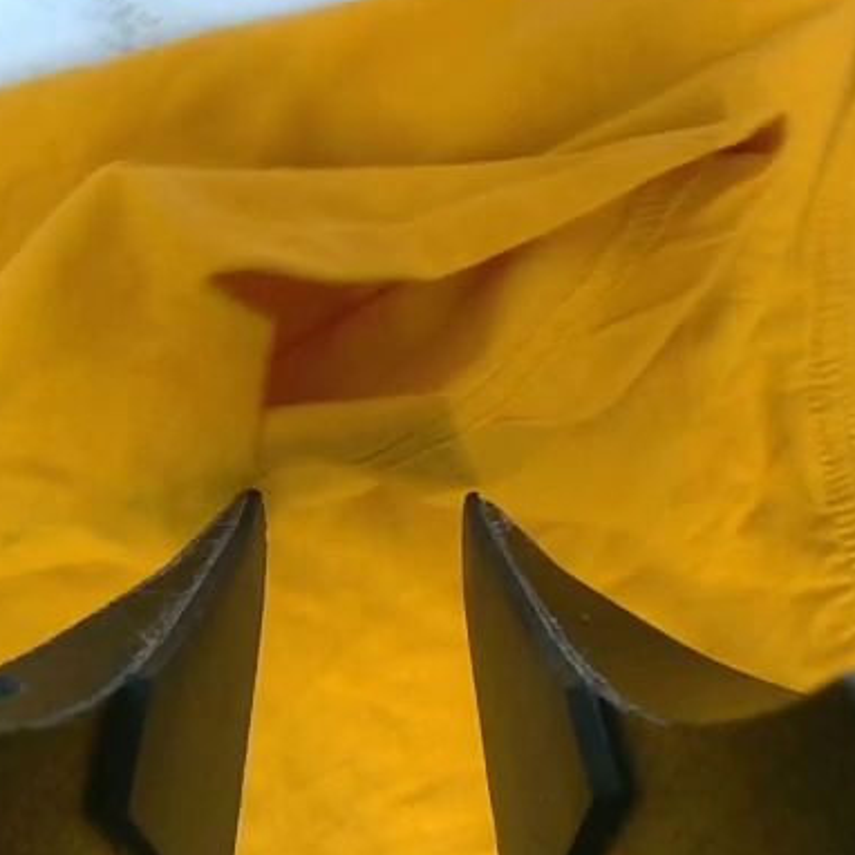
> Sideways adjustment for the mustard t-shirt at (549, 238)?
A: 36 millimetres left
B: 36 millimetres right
B
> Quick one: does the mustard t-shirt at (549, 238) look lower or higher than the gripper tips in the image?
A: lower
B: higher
B
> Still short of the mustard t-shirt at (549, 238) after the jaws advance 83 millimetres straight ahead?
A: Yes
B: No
B
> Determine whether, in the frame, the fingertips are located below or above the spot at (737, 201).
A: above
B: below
B
